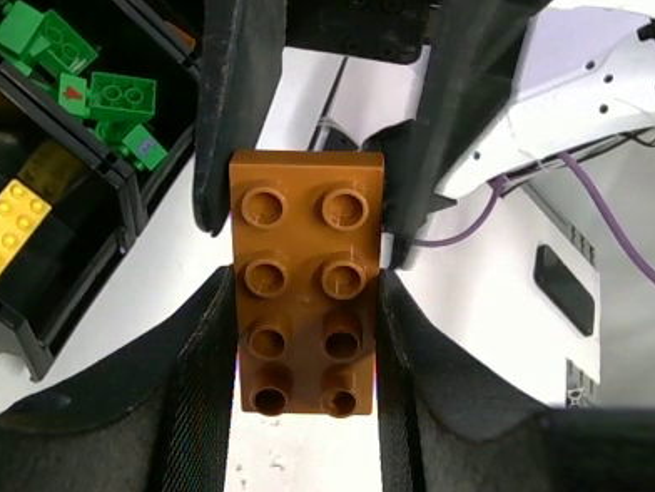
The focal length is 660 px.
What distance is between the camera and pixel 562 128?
1.564ft

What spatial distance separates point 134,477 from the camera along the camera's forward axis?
0.074 metres

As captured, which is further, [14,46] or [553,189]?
[553,189]

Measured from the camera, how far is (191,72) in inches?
19.29

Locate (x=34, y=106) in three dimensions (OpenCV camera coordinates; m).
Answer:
(-0.178, -0.085, 0.393)

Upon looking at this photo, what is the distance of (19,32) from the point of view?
0.417 meters

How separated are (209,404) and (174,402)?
23 mm

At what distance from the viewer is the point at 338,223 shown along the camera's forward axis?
12.9cm

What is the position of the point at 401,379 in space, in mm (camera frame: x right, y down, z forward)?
(10, 18, 91)

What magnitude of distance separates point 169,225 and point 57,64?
14.7cm

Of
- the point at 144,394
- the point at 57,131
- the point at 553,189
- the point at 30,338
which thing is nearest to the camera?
the point at 144,394

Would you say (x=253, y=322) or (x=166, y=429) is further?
(x=253, y=322)

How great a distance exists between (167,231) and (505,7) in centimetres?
43.0

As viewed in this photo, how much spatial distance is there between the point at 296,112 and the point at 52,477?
25.45 inches

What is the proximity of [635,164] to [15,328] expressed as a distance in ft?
3.098

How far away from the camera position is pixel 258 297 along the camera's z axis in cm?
13.8

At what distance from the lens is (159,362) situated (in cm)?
9.5

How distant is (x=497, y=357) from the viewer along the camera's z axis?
31.76 inches

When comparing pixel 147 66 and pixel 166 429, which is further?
pixel 147 66

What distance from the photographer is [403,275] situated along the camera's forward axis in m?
0.724

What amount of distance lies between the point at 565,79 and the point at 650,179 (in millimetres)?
652

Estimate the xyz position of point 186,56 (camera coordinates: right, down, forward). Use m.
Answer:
(-0.107, -0.144, 0.490)

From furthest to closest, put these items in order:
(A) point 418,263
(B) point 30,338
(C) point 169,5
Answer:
(A) point 418,263 → (C) point 169,5 → (B) point 30,338
